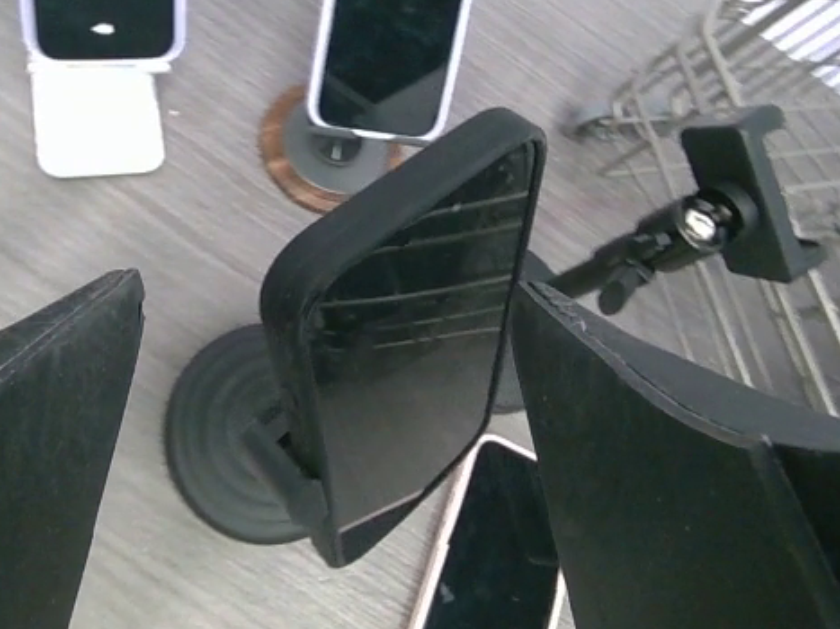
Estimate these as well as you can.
To slide the black round-based stand near (216, 459) to the nearest side edge of the photo, which way should it move, right or left?
(A) right
(B) left
Answer: B
Which would a tape measure from the camera show a smaller reading for, the black-cased phone near (405, 313) or the pink-edged phone near (495, 549)?
(A) the pink-edged phone
(B) the black-cased phone
Answer: B
With y measured upward from the image's bottom edge, is the y of the pink-edged phone near (495, 549) greater than the y of the black-cased phone near (405, 313)?
(A) no
(B) yes
Answer: A
